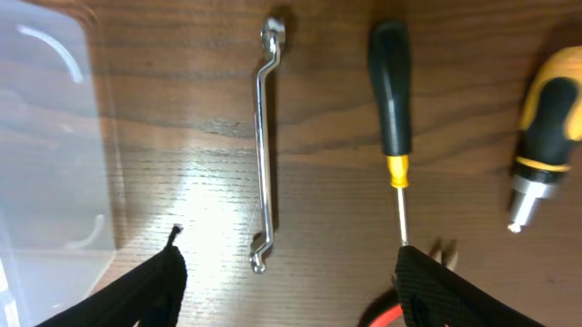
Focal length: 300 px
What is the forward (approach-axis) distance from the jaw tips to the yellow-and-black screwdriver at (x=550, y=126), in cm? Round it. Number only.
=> 9
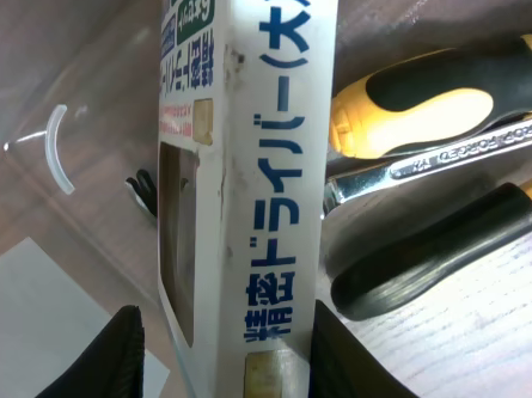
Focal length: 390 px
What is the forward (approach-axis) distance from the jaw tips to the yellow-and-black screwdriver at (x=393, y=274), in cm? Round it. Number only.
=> 4
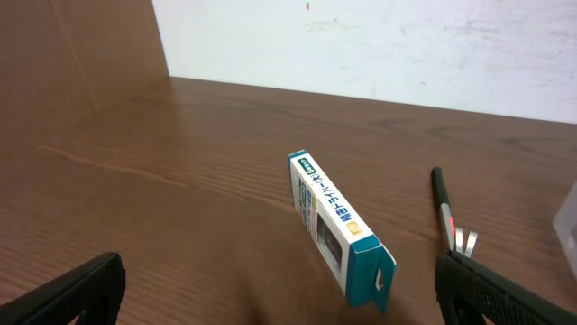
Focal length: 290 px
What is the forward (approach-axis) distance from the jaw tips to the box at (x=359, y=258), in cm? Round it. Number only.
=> 9
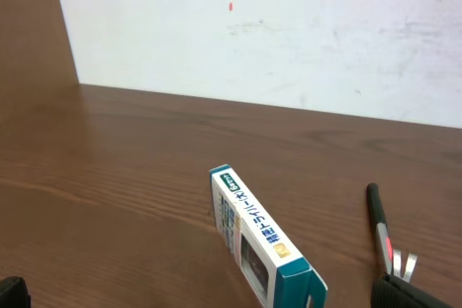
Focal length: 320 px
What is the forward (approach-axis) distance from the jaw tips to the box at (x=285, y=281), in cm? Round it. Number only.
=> 9
